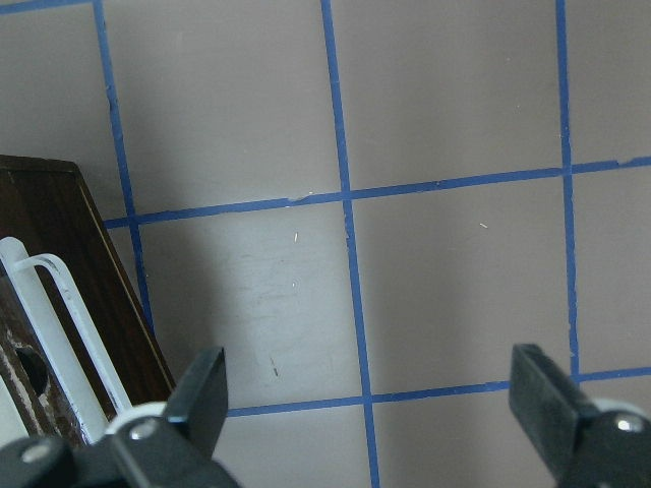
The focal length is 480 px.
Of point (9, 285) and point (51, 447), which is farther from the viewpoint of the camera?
point (9, 285)

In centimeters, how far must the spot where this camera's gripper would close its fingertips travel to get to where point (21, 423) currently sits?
29.2

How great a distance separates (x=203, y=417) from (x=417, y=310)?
1.410 ft

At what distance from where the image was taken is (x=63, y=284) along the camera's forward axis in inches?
14.29

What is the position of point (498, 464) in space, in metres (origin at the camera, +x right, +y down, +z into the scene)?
(0.193, 0.259, 0.555)

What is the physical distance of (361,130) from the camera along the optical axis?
1.652ft

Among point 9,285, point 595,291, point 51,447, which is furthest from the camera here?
point 595,291

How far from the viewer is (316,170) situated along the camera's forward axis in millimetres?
510

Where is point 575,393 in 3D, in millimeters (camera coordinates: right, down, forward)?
(58, 37, 114)

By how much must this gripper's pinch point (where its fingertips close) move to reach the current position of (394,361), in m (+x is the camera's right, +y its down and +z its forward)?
(0.057, 0.096, 0.379)

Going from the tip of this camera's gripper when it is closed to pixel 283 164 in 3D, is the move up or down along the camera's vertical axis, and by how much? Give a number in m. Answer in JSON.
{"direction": "up", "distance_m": 0.122}

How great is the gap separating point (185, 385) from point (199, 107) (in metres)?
0.435

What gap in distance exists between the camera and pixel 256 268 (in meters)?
0.526

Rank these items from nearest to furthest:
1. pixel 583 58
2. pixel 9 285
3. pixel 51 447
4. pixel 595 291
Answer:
pixel 51 447
pixel 9 285
pixel 583 58
pixel 595 291

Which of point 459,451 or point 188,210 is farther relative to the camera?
point 459,451

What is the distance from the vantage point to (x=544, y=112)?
49.7cm

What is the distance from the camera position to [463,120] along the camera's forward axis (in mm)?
500

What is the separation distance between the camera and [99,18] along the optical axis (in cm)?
49.2

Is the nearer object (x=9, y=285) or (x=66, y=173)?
(x=9, y=285)

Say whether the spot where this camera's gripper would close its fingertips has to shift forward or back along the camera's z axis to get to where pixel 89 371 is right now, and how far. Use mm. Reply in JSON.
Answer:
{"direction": "forward", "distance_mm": 245}

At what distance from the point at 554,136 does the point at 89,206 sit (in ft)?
1.635

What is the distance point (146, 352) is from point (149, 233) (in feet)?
0.420

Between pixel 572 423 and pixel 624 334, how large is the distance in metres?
0.504

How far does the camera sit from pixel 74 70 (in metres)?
0.500

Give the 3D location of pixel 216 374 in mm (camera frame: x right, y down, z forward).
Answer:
(-33, 37, 132)

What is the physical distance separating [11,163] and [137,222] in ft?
0.447

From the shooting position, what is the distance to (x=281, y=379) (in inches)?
21.42
